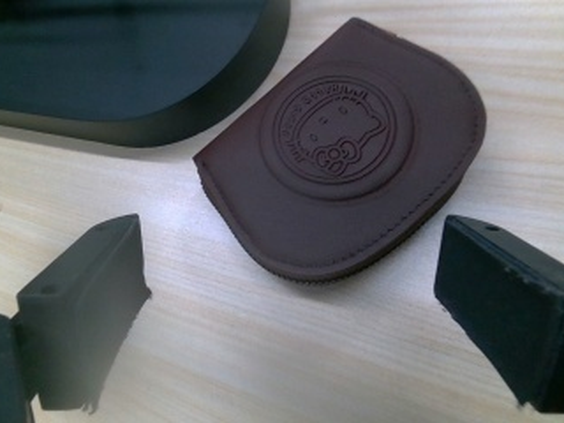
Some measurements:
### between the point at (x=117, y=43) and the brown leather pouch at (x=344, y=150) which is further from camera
point at (x=117, y=43)

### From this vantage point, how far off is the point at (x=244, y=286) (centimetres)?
17

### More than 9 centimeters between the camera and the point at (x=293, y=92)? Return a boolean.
True

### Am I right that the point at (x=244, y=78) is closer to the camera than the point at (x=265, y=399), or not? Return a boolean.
False

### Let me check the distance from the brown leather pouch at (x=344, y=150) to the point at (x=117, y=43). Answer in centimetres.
17

